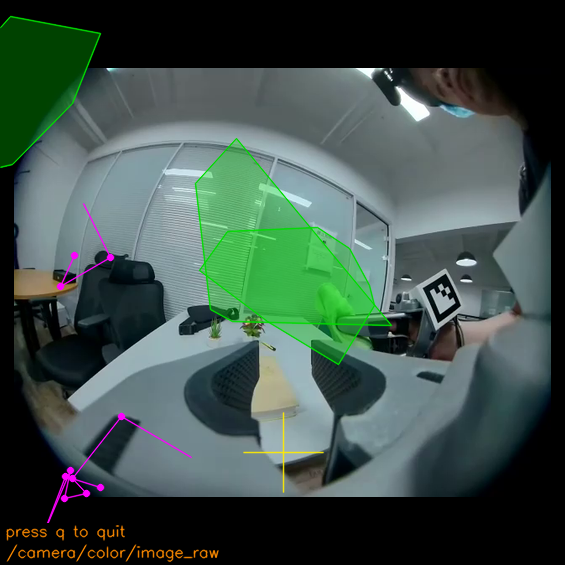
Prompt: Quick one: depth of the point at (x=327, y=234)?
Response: 127.6 cm

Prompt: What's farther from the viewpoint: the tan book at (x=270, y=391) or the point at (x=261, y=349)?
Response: the point at (x=261, y=349)

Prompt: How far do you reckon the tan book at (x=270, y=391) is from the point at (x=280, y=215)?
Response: 125.3 cm

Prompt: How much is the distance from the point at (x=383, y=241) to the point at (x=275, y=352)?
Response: 232.7 cm

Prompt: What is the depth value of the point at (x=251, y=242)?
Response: 104.7 cm

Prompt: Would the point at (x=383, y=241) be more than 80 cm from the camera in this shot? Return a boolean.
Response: true

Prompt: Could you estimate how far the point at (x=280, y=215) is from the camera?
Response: 112.3 cm

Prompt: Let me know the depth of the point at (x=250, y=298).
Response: 108.3 cm

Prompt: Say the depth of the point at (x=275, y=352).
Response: 52.6 cm

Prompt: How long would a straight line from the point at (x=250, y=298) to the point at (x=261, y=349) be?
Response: 59.4 cm

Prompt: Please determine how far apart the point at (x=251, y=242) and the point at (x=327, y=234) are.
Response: 79.3 cm

